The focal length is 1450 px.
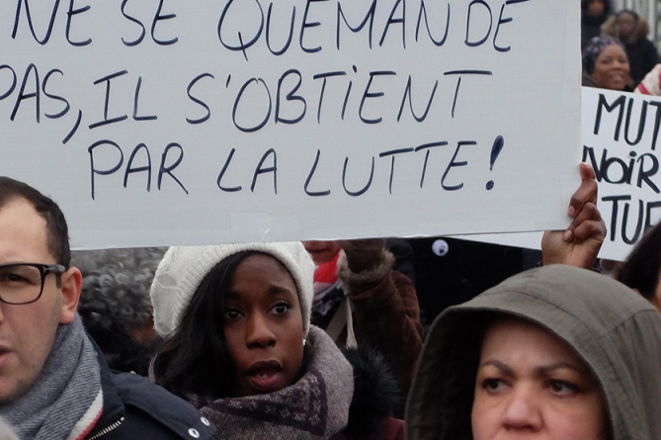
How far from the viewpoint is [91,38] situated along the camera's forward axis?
320 centimetres

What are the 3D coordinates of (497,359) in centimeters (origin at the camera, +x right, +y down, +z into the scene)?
(26, 22, 225)

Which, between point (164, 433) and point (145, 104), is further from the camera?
point (145, 104)

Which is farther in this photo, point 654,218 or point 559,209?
point 654,218

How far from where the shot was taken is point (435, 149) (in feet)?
10.6

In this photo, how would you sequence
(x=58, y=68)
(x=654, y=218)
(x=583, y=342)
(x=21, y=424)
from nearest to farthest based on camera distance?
(x=583, y=342) < (x=21, y=424) < (x=58, y=68) < (x=654, y=218)

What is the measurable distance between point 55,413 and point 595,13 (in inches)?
426

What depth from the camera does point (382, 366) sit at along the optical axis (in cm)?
334

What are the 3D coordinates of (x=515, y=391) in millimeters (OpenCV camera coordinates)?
(282, 261, 2222)

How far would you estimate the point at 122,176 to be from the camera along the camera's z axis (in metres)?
3.18

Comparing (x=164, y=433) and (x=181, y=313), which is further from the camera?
(x=181, y=313)

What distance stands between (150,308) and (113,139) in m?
0.68

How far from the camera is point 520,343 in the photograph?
87.7 inches

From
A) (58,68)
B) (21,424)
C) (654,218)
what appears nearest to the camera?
(21,424)

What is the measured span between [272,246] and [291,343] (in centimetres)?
26

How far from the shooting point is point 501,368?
88.2 inches

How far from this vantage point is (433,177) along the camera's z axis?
10.6ft

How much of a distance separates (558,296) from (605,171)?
294 cm

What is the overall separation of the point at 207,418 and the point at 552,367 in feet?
3.66

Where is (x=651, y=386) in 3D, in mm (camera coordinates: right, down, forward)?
(484, 250, 2190)

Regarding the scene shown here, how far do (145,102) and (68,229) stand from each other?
1.14 ft

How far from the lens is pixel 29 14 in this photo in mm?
3167

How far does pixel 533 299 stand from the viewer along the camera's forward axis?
2.19 metres
